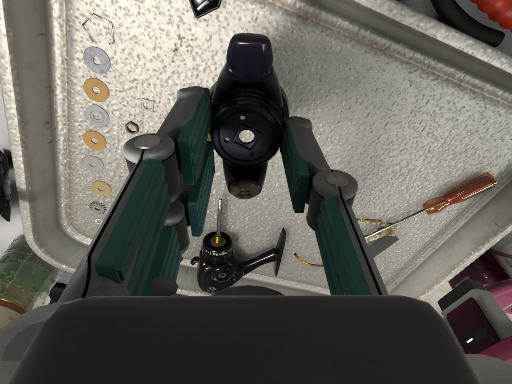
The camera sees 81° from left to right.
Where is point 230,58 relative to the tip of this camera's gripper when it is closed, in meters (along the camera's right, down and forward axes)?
(-0.005, -0.030, -0.026)

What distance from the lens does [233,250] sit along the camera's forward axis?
1.082ft

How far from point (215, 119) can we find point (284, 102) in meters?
0.036

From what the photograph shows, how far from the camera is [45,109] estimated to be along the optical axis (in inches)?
8.65

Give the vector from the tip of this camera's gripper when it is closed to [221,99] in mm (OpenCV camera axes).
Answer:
(-11, -24, 3)

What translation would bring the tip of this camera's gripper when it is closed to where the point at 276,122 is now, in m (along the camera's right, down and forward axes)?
(0.013, -0.013, 0.000)

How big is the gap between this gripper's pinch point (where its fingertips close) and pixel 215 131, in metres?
0.017

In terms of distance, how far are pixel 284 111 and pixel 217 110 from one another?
0.109ft

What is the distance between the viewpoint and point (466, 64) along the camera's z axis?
19.9cm

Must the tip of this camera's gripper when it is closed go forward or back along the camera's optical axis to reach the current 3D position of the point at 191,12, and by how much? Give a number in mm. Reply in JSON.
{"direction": "forward", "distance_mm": 58}

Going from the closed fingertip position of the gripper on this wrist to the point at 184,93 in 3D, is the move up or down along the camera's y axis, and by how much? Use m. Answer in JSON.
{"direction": "up", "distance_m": 0.023}

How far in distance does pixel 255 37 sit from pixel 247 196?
72 millimetres

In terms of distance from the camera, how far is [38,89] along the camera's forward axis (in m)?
0.206

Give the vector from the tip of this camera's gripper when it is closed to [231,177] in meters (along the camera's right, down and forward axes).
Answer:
(-0.008, 0.010, 0.017)

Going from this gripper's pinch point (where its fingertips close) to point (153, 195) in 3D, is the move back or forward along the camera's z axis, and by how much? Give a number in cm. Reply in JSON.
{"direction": "back", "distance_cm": 5.5}

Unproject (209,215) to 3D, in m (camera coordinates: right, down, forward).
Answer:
(-0.046, 0.023, 0.297)

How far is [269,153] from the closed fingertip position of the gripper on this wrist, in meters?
0.014

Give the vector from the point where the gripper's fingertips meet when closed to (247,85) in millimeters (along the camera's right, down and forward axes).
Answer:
(0, -31, 4)

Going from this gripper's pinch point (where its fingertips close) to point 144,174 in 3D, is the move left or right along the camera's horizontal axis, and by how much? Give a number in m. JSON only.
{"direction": "left", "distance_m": 0.025}

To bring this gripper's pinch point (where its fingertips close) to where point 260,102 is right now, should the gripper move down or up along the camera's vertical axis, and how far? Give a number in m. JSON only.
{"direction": "up", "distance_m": 0.021}
